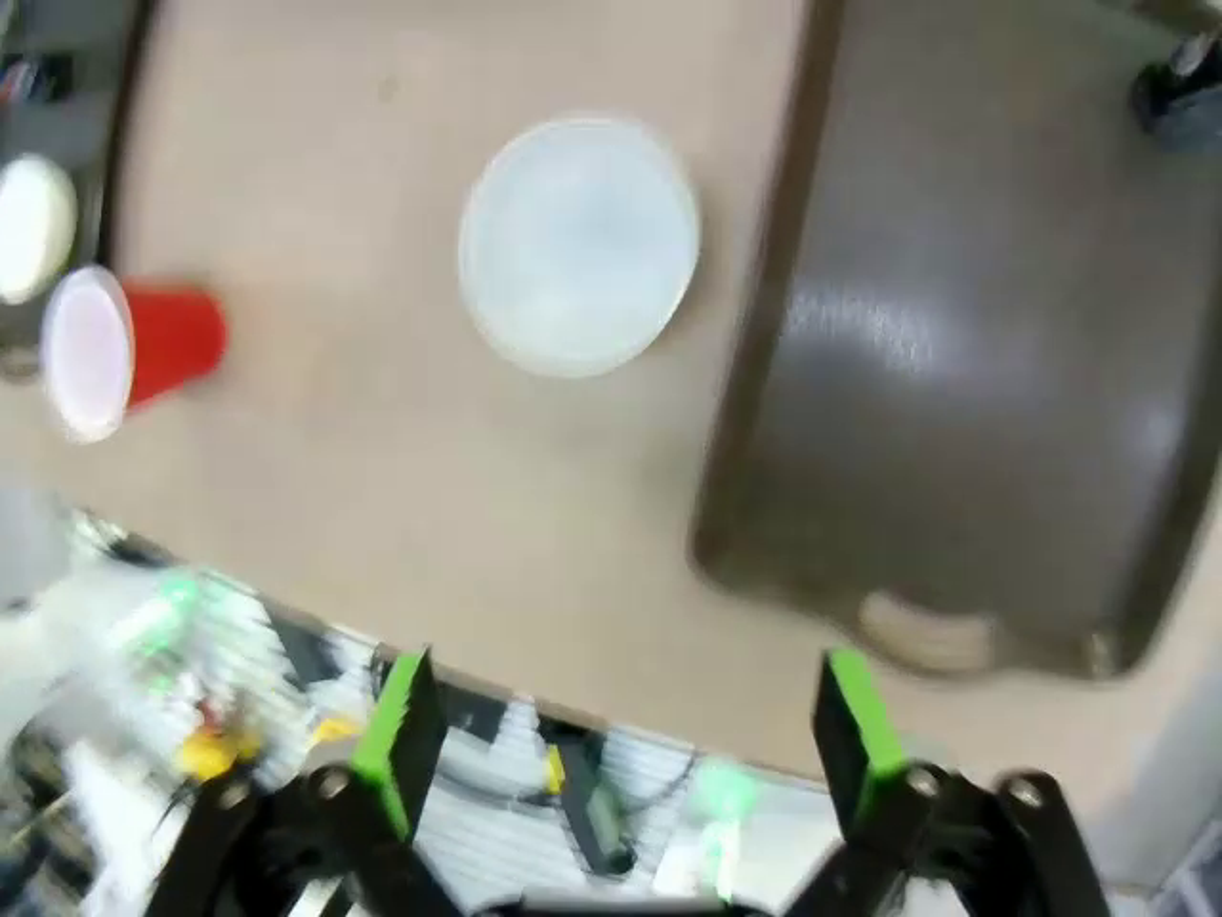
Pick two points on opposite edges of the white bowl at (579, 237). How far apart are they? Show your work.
Physical size ≈ 11.5 cm
Opposite edges: (459, 247), (697, 247)
Apparent size = 697 - 459 = 238 px
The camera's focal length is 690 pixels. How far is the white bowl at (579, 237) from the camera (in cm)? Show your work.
Distance from the camera = focal length * physical size / apparent size = 690 * 11.5 / 238 = 33.3 cm
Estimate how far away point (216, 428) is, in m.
0.450
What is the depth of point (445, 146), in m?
0.356
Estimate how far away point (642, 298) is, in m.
0.352
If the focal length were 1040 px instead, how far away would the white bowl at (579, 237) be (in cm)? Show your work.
Distance from the camera = focal length * physical size / apparent size = 1040 * 11.5 / 238 = 50.3 cm
